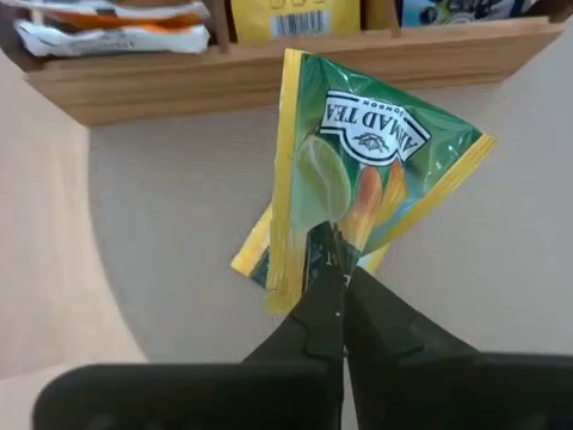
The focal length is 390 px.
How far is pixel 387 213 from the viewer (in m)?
0.102

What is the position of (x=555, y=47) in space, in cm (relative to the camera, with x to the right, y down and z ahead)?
(16.2, -10.1, 22.4)

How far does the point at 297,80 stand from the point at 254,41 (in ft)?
0.328

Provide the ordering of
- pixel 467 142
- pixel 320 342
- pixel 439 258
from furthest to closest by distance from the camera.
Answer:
pixel 439 258 > pixel 467 142 > pixel 320 342

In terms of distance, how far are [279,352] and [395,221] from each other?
0.056 metres

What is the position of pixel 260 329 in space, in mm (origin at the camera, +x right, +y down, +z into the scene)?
(-13, 57, 195)

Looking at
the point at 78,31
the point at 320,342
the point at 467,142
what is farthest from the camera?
the point at 78,31

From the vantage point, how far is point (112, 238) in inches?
7.89

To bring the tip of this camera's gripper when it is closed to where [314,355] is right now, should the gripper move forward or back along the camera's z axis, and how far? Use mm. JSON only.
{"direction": "back", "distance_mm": 50}

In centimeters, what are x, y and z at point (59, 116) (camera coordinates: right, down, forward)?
(-12.0, -5.2, 20.9)

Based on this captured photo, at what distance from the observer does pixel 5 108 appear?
209 millimetres

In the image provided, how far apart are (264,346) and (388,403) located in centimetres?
2.3

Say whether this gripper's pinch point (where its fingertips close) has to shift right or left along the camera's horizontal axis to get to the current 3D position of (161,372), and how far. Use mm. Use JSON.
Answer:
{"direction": "left", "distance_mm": 27}

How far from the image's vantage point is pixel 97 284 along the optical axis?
197 millimetres

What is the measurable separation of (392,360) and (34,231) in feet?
0.661

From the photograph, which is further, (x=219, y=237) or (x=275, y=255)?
(x=219, y=237)

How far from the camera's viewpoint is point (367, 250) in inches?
4.04

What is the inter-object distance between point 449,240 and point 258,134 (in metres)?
0.118

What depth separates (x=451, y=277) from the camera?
0.201 metres

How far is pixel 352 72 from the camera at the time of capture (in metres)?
0.103

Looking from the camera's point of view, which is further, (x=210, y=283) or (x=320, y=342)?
(x=210, y=283)

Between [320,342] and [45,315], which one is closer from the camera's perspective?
[320,342]

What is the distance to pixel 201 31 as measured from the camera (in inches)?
5.82

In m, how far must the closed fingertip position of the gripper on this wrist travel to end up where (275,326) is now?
0.097

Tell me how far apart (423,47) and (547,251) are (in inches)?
5.11

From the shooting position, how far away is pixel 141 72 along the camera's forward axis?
0.162 meters

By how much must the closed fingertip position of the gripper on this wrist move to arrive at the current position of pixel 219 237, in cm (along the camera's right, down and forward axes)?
(-5.0, -0.8, 9.3)
